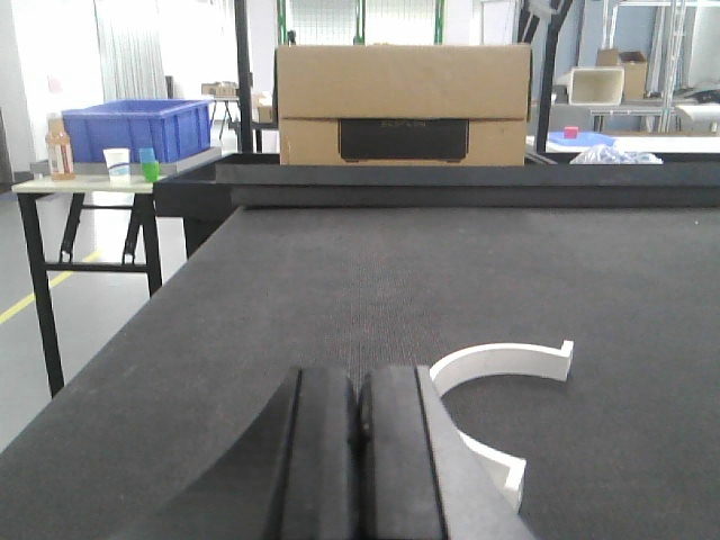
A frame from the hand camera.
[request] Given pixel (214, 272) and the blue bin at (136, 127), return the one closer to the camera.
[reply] That would be pixel (214, 272).
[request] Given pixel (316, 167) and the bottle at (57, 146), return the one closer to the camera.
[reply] That would be pixel (316, 167).
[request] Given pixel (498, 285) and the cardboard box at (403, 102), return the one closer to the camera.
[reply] That would be pixel (498, 285).
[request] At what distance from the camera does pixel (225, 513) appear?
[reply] Maybe 2.8 inches.
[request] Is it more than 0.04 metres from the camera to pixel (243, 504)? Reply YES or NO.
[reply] YES
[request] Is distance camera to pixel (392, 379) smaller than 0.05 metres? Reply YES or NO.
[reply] NO
